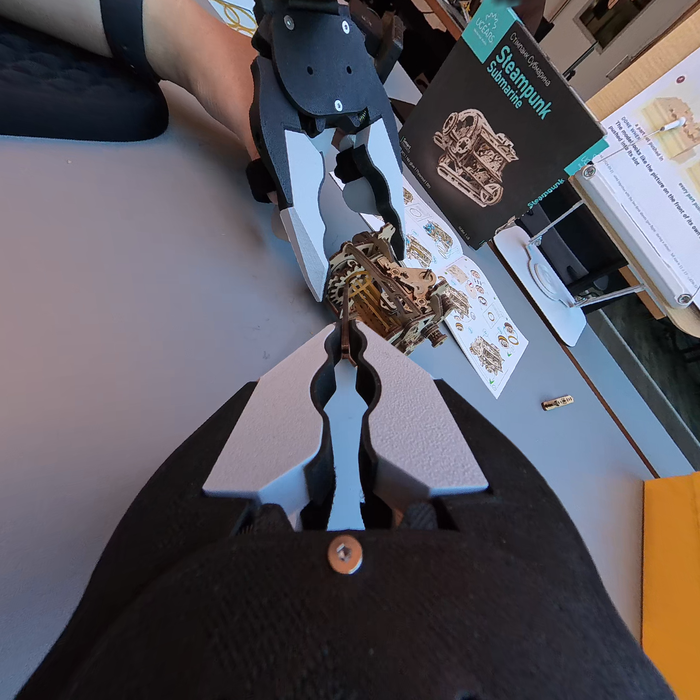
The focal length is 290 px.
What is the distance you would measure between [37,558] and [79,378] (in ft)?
0.24

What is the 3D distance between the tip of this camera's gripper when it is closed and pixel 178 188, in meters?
0.17

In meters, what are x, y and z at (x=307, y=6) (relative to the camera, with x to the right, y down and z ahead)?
(-0.023, -0.187, 0.160)

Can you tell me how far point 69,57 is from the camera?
19.1cm

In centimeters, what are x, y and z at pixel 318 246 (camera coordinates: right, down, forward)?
(-2.1, -6.8, 19.4)

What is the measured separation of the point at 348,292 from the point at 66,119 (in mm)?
201

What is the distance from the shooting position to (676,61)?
32.7cm

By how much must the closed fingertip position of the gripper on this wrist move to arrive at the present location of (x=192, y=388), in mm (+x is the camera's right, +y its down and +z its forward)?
(-88, 35, 14)

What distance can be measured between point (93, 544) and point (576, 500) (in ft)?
1.34

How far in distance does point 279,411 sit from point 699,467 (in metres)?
4.65

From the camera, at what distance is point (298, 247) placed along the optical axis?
0.19m

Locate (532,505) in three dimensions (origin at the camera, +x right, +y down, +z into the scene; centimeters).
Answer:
(3.8, 3.2, 6.1)

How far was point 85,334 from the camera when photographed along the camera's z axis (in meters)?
0.15

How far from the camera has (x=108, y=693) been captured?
37mm

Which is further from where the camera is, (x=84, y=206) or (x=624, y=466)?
(x=624, y=466)

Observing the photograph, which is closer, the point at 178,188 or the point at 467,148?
the point at 178,188

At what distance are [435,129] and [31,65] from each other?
38.5 cm

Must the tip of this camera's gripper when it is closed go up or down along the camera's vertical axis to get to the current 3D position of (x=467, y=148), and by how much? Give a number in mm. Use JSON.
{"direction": "up", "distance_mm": 242}

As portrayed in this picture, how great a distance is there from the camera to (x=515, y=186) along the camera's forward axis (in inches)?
14.21

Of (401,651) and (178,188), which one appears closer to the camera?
(401,651)

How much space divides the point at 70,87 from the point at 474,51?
38.2 cm

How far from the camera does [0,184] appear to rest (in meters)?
0.16

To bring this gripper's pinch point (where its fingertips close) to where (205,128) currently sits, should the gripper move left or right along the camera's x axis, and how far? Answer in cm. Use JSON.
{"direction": "left", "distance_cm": 12.4}

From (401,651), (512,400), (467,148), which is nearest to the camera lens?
(401,651)

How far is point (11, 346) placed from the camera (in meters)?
0.14

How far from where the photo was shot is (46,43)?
0.19m

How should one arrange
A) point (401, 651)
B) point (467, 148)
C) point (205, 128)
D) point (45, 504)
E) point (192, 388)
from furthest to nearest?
point (467, 148) → point (205, 128) → point (192, 388) → point (45, 504) → point (401, 651)
